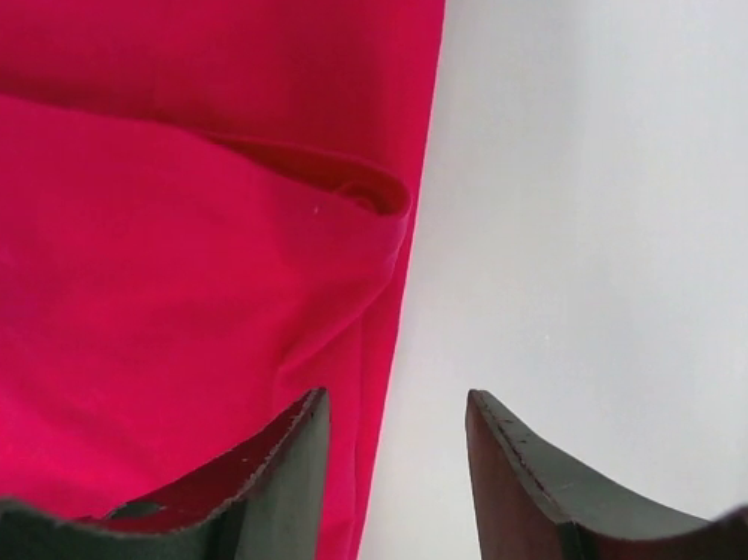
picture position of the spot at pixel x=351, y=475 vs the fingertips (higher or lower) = lower
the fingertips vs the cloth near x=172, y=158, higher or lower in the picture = lower
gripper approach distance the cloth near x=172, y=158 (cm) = 8.3
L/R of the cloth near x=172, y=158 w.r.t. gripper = left
